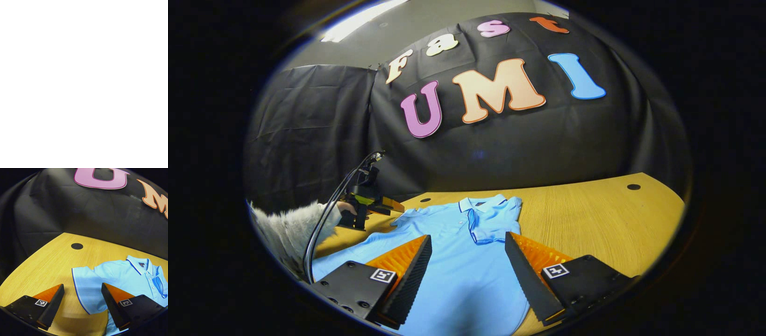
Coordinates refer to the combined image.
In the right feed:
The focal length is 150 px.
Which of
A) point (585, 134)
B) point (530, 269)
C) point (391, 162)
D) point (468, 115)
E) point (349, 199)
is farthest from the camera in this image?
point (391, 162)

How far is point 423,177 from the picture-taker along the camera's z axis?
2.650ft

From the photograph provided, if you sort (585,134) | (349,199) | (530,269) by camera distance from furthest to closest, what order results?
1. (585,134)
2. (349,199)
3. (530,269)

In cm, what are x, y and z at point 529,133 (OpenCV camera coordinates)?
(24.1, -16.8, 51.9)

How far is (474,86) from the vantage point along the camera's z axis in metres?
0.557

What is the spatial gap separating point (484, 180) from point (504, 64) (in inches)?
24.47

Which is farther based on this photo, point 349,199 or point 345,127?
point 345,127

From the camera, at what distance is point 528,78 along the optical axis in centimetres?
45.5

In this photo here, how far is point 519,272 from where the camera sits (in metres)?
0.087

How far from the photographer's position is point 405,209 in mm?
581

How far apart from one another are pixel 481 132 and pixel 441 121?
21.3 centimetres

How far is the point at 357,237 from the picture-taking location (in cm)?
33.2

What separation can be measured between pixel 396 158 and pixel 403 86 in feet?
1.720

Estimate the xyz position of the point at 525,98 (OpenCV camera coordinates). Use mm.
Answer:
(228, -333, 489)

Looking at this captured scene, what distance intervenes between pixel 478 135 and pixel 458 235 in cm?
45.9

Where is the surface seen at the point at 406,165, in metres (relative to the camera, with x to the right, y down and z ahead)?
(-0.365, -0.050, 0.840)

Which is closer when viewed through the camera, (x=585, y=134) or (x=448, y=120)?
(x=585, y=134)

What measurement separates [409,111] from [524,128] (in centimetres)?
59.9

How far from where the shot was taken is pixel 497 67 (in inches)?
19.40

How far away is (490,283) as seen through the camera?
0.158 metres

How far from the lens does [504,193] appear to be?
0.570m

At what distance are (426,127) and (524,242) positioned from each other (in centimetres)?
71.6
